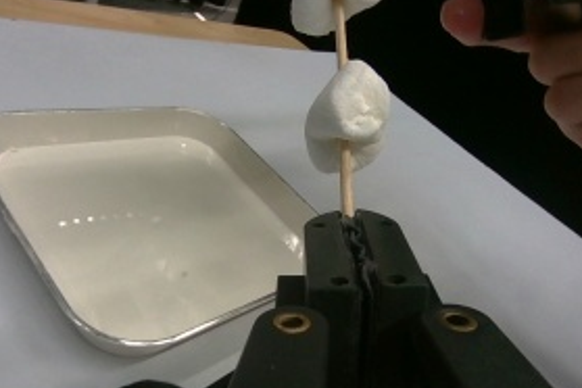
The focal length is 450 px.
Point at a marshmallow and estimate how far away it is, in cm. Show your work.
Position in the image: (351, 105)
Edges: (317, 165), (381, 80)
Apparent size = sqrt((381 - 317)^2 + (165 - 80)^2) = 106 px
Physical size ≈ 3.6 cm
Distance from the camera = focal length * physical size / apparent size = 450 * 3.6 / 106 = 15.3 cm
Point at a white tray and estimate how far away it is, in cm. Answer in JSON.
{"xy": [155, 217], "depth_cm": 23.6}
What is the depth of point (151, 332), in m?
0.187
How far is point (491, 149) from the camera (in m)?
0.804
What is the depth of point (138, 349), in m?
0.166
